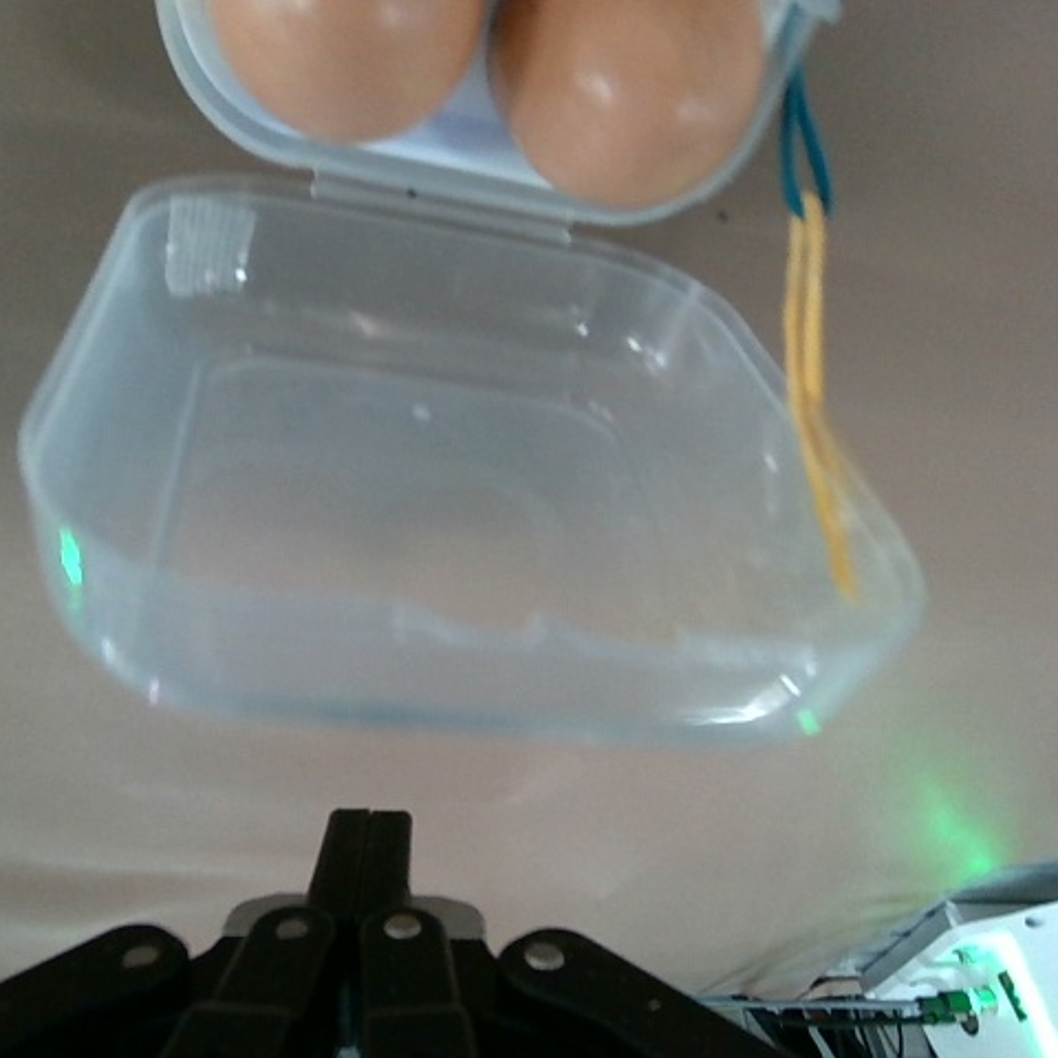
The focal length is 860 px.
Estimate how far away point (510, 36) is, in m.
0.130
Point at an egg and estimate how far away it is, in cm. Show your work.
Position in the image: (351, 71)
Edges: (234, 71), (463, 71)
Span in pixels = 463 − 234 = 229 px
True span ≈ 3.4 cm
Distance from the camera = focal length × true span ÷ span in pixels = 860 × 3.4 ÷ 229 = 12.8 cm
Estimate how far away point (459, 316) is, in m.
0.209
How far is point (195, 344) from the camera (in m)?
0.210
